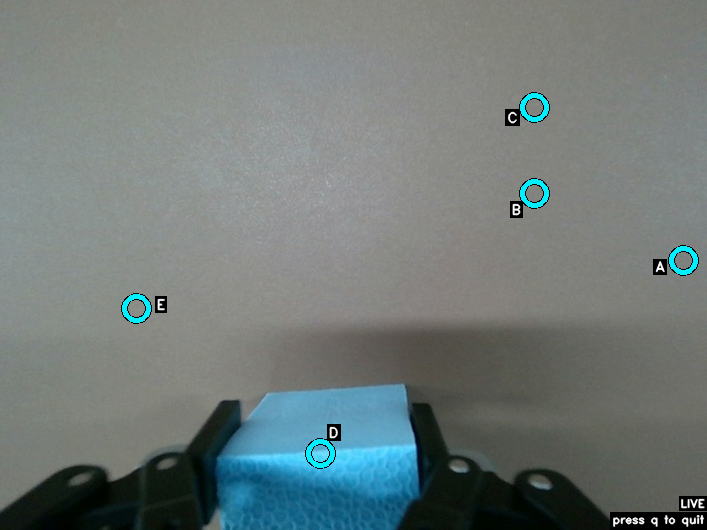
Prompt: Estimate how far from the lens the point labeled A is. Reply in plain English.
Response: 16.9 centimetres, roughly.

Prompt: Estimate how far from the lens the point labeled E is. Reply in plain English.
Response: Roughly 18.2 centimetres from the viewpoint.

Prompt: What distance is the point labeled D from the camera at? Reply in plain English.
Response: It's 12.1 centimetres away.

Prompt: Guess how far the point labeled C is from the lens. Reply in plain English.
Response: I'd estimate 17.1 centimetres.

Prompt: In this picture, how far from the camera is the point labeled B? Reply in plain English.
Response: Maybe 17.2 centimetres.

